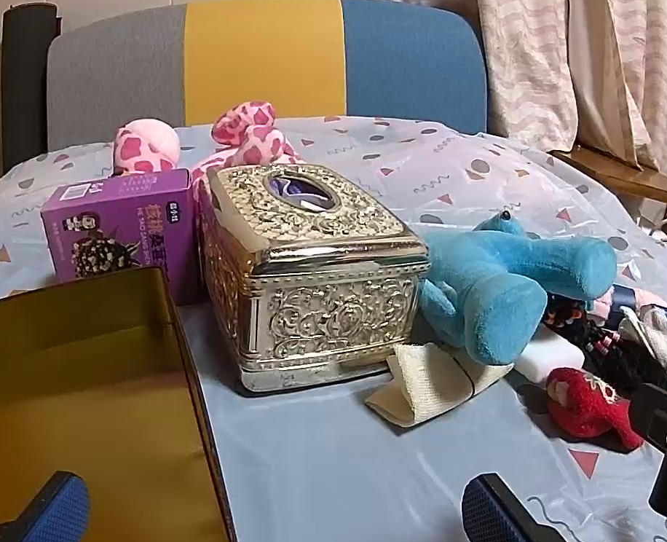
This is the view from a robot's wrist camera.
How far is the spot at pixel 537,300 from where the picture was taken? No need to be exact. The distance between the lens and the spot at pixel 537,300 is 24 cm.
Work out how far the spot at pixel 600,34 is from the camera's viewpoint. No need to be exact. The estimated depth of the spot at pixel 600,34 from the camera is 100 cm.
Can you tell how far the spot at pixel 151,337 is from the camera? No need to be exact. The z-distance from the camera to the spot at pixel 151,337 is 31 cm.
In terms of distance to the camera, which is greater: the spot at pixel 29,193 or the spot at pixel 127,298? Comparing the spot at pixel 29,193 with the spot at pixel 127,298, the object at greater depth is the spot at pixel 29,193.
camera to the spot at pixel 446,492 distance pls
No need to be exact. The z-distance from the camera to the spot at pixel 446,492 is 21 cm.
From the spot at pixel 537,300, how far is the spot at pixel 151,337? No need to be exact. The segment joining the spot at pixel 537,300 and the spot at pixel 151,337 has a length of 26 cm.
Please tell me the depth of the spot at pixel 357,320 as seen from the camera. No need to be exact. The photo places the spot at pixel 357,320 at a depth of 26 cm.
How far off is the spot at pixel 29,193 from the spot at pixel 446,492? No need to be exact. The spot at pixel 29,193 lies at a distance from the spot at pixel 446,492 of about 70 cm.
